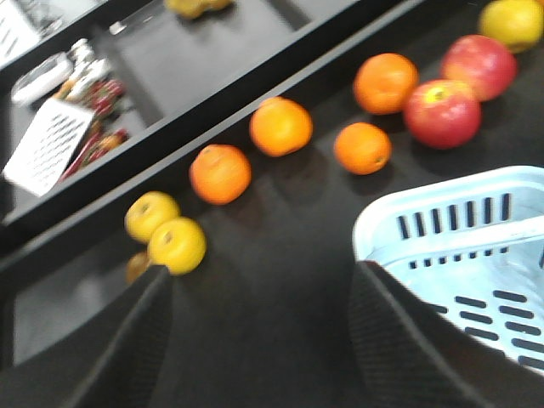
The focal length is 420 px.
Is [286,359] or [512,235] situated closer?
[512,235]

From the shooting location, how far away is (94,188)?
0.80 metres

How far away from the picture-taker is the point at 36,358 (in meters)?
0.07

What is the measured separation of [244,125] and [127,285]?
322mm

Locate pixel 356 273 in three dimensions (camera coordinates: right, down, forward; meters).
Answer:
(0.027, 0.025, 0.120)

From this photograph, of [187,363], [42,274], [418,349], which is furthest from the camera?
[42,274]

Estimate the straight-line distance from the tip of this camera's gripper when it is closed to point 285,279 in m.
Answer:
0.47

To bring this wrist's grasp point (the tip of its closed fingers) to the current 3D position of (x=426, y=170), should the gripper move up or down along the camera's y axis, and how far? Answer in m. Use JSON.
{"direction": "up", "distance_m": 0.051}

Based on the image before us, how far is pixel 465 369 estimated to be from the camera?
6.8 cm

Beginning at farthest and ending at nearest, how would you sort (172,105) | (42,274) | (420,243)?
(172,105) > (42,274) > (420,243)

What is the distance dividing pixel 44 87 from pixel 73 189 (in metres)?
0.49

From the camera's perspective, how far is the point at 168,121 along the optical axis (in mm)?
780

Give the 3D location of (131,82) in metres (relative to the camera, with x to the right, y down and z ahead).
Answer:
(-0.314, -0.249, 1.016)

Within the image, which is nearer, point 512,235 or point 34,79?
point 512,235

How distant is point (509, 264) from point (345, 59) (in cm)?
41.3

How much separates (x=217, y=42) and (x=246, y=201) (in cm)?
49.9

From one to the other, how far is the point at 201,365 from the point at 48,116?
73.4cm

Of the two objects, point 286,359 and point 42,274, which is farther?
point 42,274

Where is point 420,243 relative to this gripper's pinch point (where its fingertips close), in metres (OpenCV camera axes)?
(0.166, 0.031, 0.325)

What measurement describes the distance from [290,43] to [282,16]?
0.23 metres

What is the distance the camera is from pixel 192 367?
1.811ft

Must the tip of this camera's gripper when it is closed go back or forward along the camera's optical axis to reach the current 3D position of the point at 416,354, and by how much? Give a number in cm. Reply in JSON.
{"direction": "back", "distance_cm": 4.6}

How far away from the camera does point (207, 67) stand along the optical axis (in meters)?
0.97

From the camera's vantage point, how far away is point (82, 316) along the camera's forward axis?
670 mm

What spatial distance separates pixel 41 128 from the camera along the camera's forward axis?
0.99 metres

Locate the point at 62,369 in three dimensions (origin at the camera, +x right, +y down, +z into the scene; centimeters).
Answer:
(-3.2, 2.9, 6.8)

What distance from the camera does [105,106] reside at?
0.99 meters
